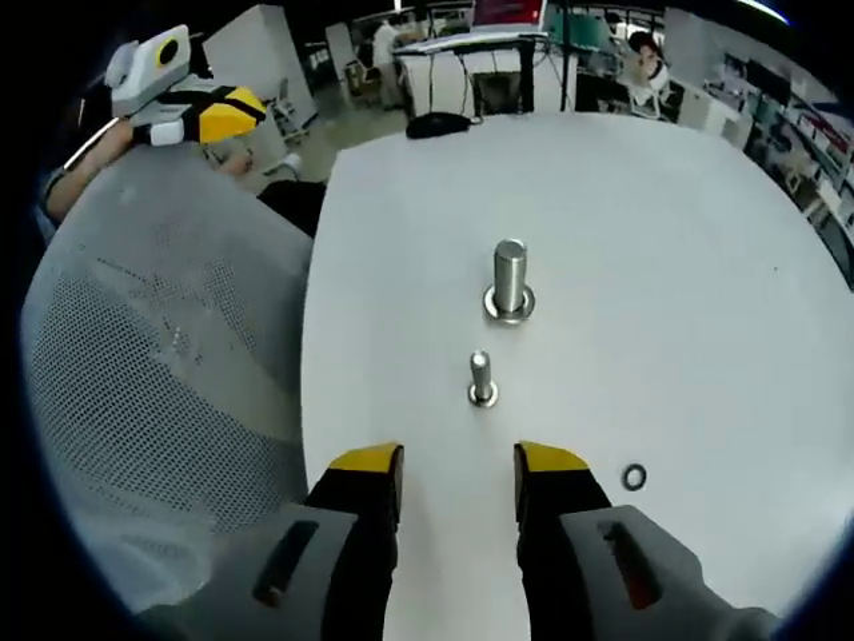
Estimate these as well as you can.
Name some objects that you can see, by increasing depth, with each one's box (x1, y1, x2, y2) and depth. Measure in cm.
silver metal bolt: [468, 351, 498, 409], 16.1 cm
silver metal bolt: [483, 239, 535, 325], 18.0 cm
black computer mouse: [406, 112, 472, 139], 39.2 cm

